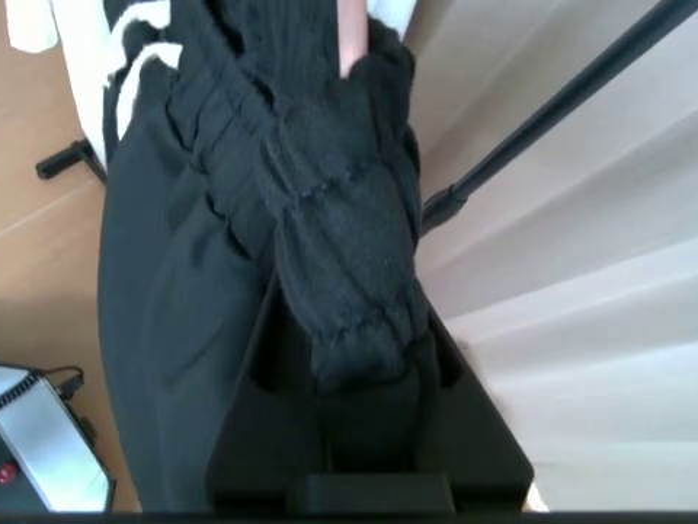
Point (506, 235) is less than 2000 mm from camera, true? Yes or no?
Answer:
Yes
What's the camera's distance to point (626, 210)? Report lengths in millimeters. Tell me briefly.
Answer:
The distance between the lens and point (626, 210) is 721 mm.
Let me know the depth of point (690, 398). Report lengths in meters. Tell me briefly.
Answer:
Point (690, 398) sits 0.840 m from the camera.
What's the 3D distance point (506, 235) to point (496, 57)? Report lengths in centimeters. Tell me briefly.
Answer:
Between point (506, 235) and point (496, 57), the distance is 35.2 cm.
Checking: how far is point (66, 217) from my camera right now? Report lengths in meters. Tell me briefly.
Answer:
Along the camera's viewing axis, point (66, 217) is 1.161 m out.
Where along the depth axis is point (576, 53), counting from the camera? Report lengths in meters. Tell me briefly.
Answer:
From the viewpoint of this photo, point (576, 53) is 0.612 m away.
